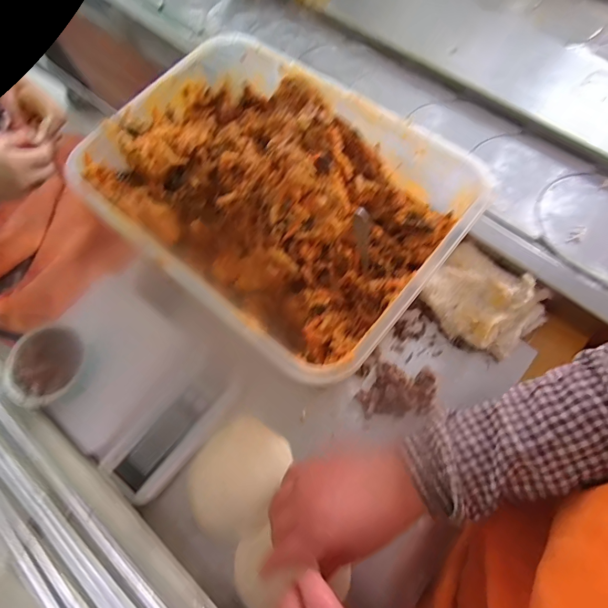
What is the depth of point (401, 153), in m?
0.36
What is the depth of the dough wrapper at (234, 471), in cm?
38.4
